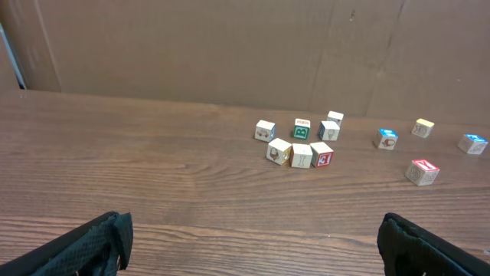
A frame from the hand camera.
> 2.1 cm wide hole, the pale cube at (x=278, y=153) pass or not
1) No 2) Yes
1
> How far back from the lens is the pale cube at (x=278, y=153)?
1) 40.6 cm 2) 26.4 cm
1
